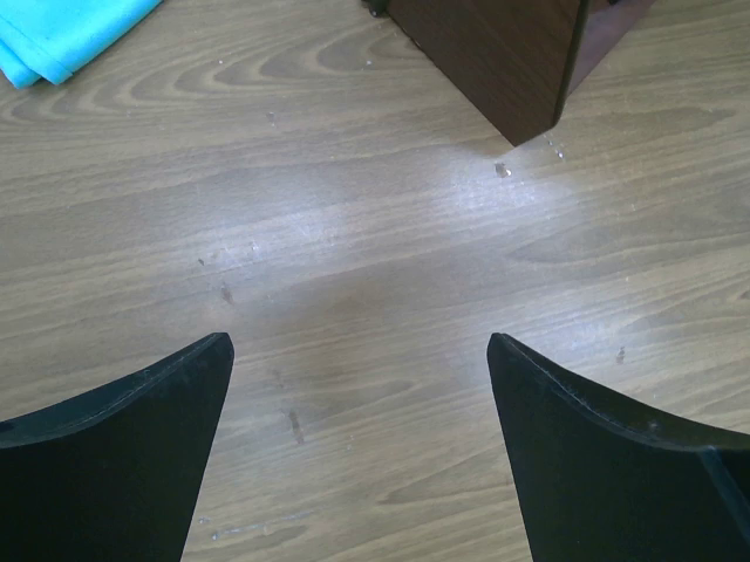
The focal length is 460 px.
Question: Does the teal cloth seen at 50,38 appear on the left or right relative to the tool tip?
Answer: Left

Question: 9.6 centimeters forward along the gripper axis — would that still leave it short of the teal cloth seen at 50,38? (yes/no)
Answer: Yes

